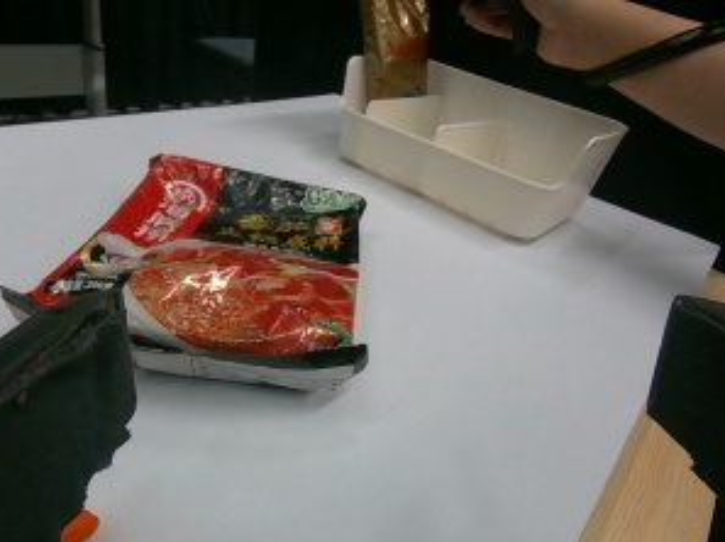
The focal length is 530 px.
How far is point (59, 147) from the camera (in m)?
0.423
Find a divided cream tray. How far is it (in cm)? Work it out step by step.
Position in the image: (494, 150)
Edge pixels: (342, 105), (589, 187)
Size in the image = sqrt((589 - 342)^2 + (187 - 105)^2) = 260 px
Real size: about 23.5 cm
Depth = focal length * real size / size in the image = 530 * 23.5 / 260 = 47.9 cm
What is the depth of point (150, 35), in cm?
237.5
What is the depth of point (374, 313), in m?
0.311
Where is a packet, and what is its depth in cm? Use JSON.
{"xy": [389, 28], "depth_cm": 48.7}
